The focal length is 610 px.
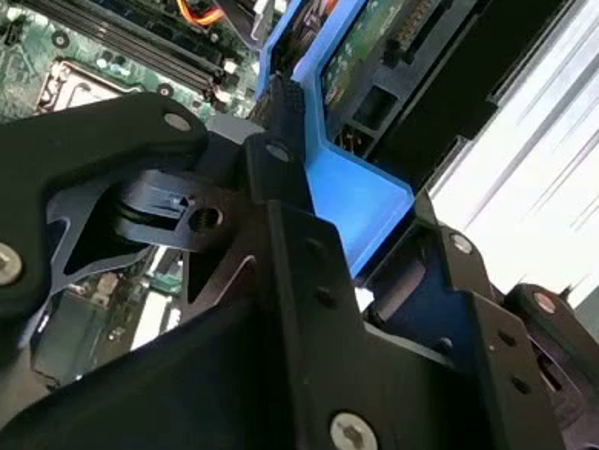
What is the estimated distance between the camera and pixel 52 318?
16.76 inches

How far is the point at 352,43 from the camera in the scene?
14.5 cm

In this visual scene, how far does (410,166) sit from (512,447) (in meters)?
0.08

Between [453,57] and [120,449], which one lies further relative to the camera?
[453,57]

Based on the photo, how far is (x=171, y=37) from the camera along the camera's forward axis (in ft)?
1.24

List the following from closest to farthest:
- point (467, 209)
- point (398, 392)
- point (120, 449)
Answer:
point (120, 449) → point (398, 392) → point (467, 209)

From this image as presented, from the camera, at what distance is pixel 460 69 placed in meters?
0.13

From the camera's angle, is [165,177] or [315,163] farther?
[315,163]

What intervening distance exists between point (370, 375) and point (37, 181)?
0.05 meters

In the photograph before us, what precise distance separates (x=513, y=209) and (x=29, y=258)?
460 millimetres

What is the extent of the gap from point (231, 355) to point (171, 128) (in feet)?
0.15

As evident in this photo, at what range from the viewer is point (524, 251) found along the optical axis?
506mm

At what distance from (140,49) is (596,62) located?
311mm

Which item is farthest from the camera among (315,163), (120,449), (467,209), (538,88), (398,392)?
(467,209)

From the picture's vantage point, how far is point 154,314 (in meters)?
0.49

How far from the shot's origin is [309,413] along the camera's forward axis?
0.215 feet

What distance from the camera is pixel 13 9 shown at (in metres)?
0.38

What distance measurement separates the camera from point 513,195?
476mm

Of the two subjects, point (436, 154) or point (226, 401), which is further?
point (436, 154)

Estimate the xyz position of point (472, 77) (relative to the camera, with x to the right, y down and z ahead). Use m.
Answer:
(0.037, -0.032, 0.130)

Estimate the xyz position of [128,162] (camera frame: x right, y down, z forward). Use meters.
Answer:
(-0.027, -0.010, 0.094)

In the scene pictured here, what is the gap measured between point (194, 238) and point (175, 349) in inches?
1.50

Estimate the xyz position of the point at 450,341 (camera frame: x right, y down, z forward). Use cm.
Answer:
(2.5, 1.9, 10.1)
